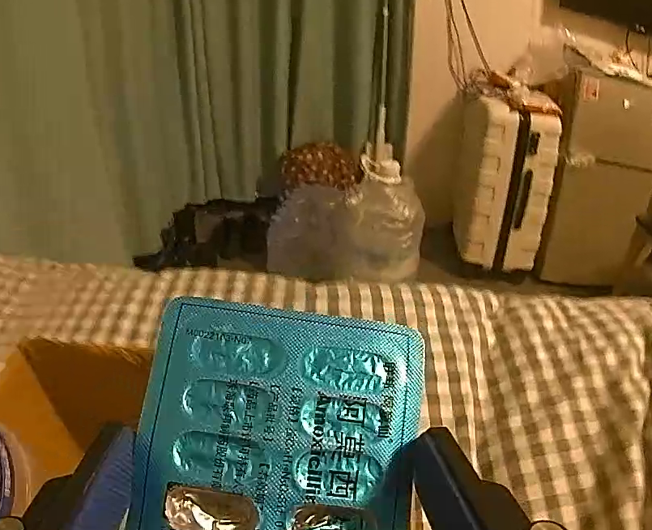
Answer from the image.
Q1. Of the surface at x=407, y=348 and the surface at x=577, y=519, which one is farther from the camera?
A1. the surface at x=577, y=519

Q2. dist the surface at x=327, y=310 to the surface at x=577, y=519? Give it in centimetres. A rough figure will do.
A2. 25 centimeters

Q3. Give me the range from the camera to the surface at x=299, y=56. Give it in centimetres. A rough figure will do.
A3. 192 centimeters

Q4. Compared with the surface at x=297, y=18, is the surface at x=327, y=310 closer to the camera?
A4. yes

